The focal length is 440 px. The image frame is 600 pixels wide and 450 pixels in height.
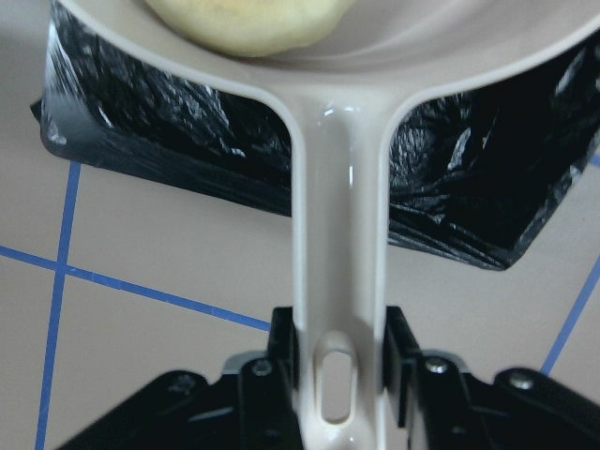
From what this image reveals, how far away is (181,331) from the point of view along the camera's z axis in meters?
0.43

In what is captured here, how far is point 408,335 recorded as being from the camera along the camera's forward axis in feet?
0.43

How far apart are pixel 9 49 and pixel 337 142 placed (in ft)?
1.17

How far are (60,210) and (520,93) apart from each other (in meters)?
0.39

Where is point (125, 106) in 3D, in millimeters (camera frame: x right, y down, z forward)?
(-118, -76, 284)

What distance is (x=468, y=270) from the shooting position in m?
0.40

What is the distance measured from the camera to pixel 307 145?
14.7 cm

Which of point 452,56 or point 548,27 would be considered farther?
point 452,56

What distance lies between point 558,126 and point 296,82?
0.618 feet

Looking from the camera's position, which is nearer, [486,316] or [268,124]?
[268,124]

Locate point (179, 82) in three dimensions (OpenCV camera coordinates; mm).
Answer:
(-84, -93, 288)

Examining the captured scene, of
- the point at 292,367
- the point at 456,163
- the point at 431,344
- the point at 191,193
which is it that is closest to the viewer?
the point at 292,367

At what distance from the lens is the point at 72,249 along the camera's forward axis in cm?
40.9

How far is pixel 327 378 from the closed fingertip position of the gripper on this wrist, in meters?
0.04

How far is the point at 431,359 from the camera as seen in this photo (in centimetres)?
11.5

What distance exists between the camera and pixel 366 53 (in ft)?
0.62

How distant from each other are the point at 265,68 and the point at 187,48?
0.096ft

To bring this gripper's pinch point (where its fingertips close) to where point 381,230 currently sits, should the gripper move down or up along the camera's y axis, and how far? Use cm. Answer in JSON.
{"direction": "up", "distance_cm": 3.7}

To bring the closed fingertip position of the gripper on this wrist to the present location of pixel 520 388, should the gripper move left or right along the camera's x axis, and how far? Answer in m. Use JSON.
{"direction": "right", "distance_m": 0.038}

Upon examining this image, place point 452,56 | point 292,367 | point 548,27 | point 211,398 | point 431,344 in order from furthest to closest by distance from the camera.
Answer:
1. point 431,344
2. point 452,56
3. point 548,27
4. point 292,367
5. point 211,398

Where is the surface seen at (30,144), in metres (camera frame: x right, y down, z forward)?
(-0.244, -0.070, 0.385)

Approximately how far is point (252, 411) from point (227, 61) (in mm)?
126

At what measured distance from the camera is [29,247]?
0.41 m

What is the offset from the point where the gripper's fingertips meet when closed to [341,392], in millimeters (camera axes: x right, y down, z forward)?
(3, 34, 29)

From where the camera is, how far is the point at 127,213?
0.40 m

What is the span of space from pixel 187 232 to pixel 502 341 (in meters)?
0.31

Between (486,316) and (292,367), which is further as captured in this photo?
(486,316)
